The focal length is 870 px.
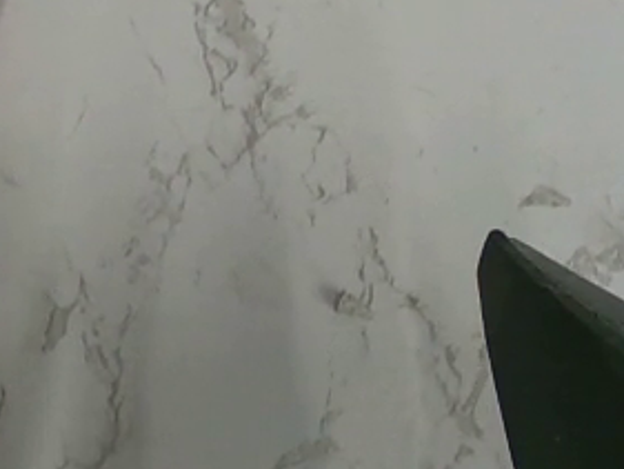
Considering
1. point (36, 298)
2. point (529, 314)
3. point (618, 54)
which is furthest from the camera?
point (618, 54)

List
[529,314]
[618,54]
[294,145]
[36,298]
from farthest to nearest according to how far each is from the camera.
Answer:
[618,54]
[294,145]
[36,298]
[529,314]

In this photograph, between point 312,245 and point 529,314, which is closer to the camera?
point 529,314

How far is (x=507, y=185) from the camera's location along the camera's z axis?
24.1cm

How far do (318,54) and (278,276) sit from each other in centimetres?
6.5

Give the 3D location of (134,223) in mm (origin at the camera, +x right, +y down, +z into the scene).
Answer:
(-45, -3, 218)

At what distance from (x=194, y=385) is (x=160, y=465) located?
0.064 feet

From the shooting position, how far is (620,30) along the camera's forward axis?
26.3 centimetres

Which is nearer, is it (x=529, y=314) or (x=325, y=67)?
(x=529, y=314)

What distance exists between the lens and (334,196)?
230mm

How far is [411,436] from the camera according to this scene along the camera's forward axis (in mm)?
216

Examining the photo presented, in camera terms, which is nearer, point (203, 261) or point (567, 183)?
point (203, 261)

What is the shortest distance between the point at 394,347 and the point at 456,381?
0.017 meters

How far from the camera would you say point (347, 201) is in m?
0.231

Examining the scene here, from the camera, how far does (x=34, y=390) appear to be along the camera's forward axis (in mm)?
202

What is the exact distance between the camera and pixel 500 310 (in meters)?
0.148

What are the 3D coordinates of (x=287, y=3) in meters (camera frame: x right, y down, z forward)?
(-0.007, -0.066, 0.245)

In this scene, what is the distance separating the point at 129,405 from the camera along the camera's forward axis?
0.205m

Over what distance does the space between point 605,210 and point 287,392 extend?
10.1cm

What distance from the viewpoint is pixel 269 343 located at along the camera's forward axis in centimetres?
21.6

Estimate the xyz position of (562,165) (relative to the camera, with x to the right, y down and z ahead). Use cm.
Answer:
(6.9, -1.9, 24.6)

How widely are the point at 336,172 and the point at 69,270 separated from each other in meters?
0.074

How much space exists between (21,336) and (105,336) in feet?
0.065
